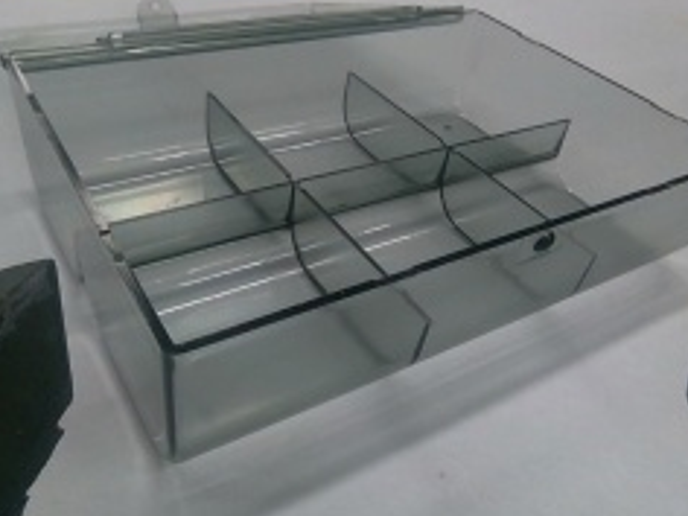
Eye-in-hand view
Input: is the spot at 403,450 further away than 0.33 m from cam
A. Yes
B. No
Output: B
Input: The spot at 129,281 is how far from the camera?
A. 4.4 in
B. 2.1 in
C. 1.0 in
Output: A
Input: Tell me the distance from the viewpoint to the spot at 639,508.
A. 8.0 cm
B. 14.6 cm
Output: B
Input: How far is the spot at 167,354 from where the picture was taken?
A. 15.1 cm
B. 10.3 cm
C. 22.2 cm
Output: B
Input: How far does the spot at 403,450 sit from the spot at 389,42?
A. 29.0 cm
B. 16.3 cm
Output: B
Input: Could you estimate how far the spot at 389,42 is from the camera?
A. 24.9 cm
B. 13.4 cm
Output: A
